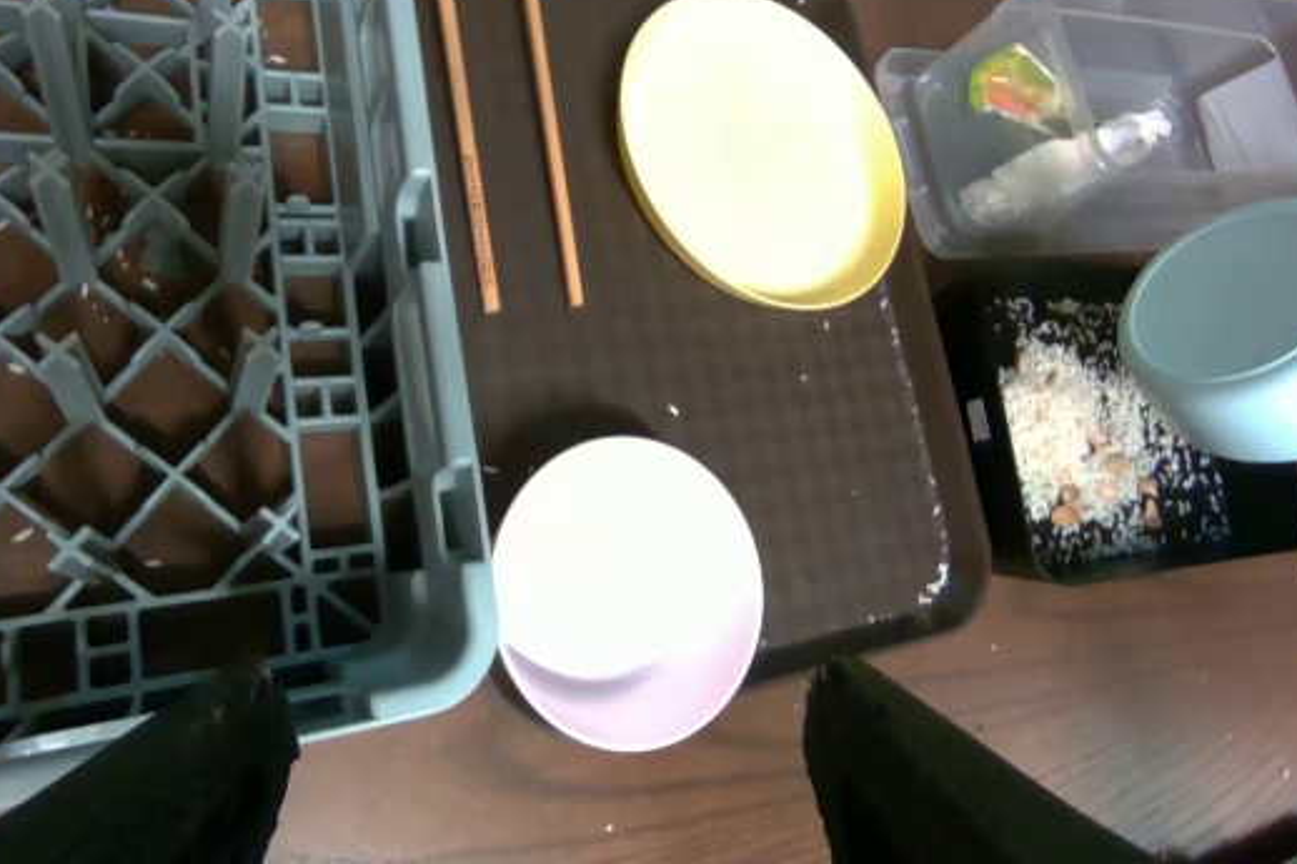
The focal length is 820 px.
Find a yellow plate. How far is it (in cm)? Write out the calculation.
Position in the image: (757, 133)
Endpoints: (639, 32), (882, 275)
Size in pixels = sqrt((882 - 639)^2 + (275 - 32)^2) = 344 px
Actual size ≈ 18.6 cm
Distance = focal length * actual size / size in pixels = 820 * 18.6 / 344 = 44.3 cm
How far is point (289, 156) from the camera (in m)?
0.340
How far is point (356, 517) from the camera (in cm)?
31.9
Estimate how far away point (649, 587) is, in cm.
35.9
